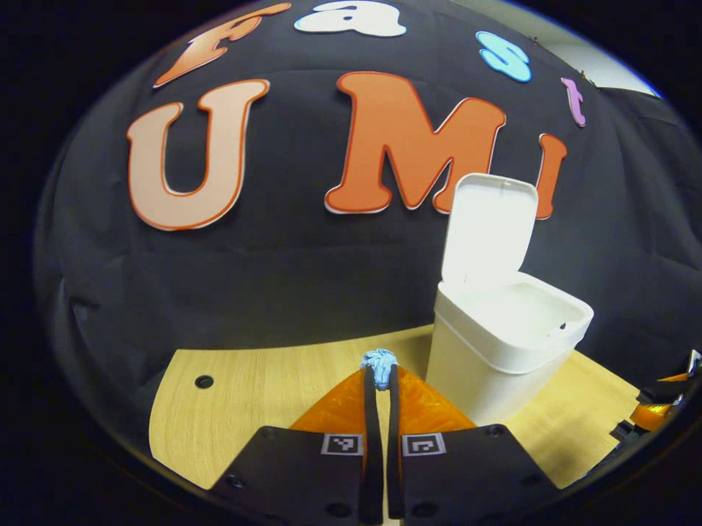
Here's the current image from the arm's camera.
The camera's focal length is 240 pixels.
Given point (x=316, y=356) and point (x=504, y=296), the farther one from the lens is point (x=316, y=356).
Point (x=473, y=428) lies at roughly 5.5 centimetres from the camera.
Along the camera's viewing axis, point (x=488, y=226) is 31.6 centimetres out.
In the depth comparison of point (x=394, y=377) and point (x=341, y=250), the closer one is point (x=394, y=377).
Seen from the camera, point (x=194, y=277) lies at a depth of 41.2 centimetres.
